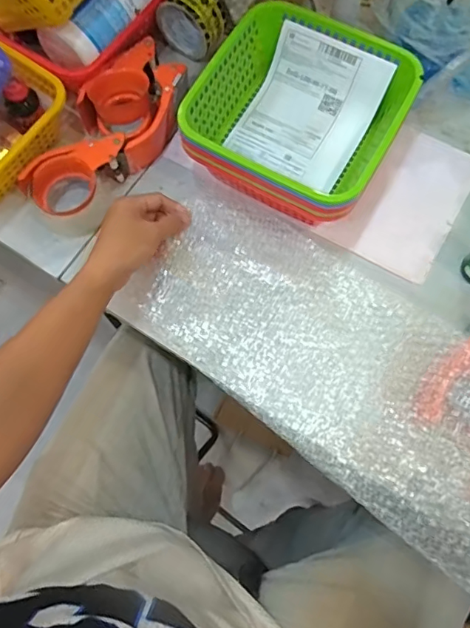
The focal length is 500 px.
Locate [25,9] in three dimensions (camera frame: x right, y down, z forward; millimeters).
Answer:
(-253, -366, 588)

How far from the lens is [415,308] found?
21.77 inches

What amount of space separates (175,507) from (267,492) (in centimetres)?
69.0

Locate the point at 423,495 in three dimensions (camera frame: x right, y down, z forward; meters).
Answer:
(0.181, 0.175, 0.494)

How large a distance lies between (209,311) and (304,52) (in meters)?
0.35

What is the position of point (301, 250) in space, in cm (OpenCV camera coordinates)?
(7.8, -7.5, 59.0)

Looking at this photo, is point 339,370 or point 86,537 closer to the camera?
point 86,537

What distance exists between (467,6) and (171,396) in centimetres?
59.6

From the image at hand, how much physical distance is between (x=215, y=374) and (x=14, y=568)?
0.874 feet

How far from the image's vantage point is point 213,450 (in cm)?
125.7

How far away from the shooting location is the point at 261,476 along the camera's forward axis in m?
1.25

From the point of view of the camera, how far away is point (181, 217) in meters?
0.59

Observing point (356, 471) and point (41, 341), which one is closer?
point (41, 341)

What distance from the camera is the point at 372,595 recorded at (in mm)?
537

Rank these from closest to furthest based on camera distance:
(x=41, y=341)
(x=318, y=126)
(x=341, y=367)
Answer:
(x=41, y=341) → (x=341, y=367) → (x=318, y=126)

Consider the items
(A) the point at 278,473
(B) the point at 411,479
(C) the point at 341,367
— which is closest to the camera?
(B) the point at 411,479

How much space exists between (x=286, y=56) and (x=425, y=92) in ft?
0.70

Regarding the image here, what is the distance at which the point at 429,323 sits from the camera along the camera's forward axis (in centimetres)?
54.0

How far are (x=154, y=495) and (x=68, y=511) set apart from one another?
0.329 ft

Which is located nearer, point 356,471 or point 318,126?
point 356,471

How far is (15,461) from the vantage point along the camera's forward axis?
43.4 cm

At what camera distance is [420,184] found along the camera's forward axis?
65.9 cm

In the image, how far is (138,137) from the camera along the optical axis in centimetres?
63.9
